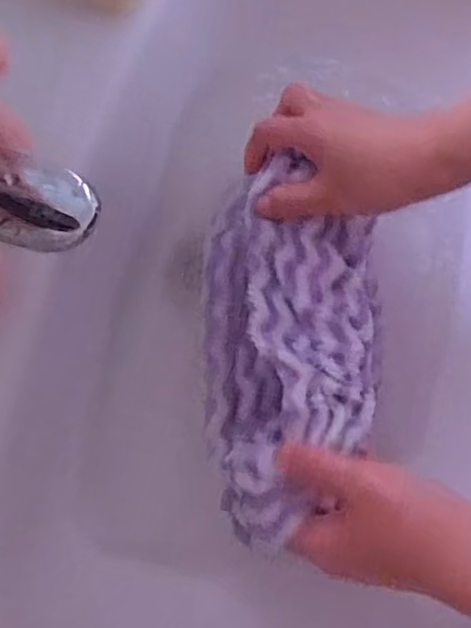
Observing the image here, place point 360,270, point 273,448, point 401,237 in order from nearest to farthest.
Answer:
1. point 273,448
2. point 360,270
3. point 401,237

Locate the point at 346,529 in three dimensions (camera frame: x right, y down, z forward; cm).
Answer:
(5.4, 9.9, 32.6)

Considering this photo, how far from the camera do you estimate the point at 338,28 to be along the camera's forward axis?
0.441 m

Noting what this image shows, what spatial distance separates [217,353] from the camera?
1.545 feet

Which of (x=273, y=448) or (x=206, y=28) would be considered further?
(x=206, y=28)

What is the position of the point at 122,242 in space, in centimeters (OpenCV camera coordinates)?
(-7.7, -5.4, 49.0)

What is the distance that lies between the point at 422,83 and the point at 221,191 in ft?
0.553

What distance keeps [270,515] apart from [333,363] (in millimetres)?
91

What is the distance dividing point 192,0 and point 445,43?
6.98 inches

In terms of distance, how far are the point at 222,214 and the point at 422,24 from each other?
19.9 cm

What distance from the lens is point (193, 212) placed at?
19.61 inches

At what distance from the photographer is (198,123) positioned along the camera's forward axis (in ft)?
1.572

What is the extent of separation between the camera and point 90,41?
0.434 metres

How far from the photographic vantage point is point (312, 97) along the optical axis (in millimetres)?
393

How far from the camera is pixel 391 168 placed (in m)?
0.344

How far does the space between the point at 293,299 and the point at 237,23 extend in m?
0.197

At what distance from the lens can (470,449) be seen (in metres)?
0.441

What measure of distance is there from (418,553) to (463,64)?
0.322 m

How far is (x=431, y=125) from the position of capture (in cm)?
32.6

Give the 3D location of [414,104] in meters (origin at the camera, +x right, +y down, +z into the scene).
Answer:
(0.132, -0.156, 0.461)

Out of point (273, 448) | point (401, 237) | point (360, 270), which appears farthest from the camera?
point (401, 237)

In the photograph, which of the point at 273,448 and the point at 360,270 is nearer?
the point at 273,448
